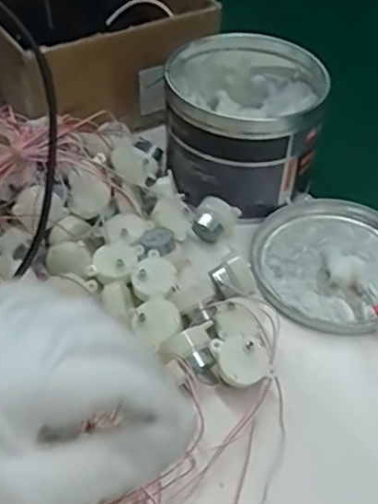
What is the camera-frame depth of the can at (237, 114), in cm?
51.2
